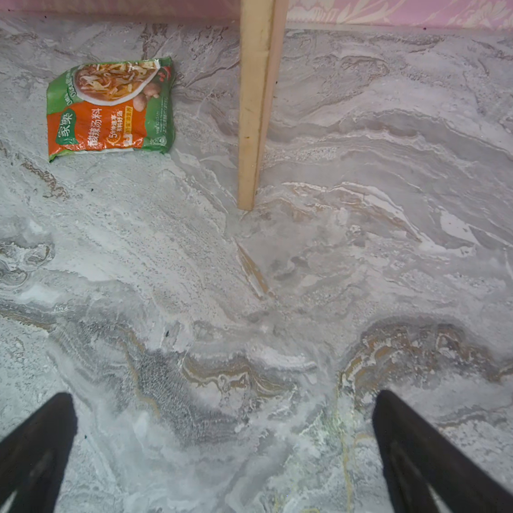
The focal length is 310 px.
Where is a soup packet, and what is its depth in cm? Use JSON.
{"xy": [107, 100], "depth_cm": 32.7}
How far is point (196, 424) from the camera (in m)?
0.225
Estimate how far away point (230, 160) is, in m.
0.313
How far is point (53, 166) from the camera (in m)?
0.319
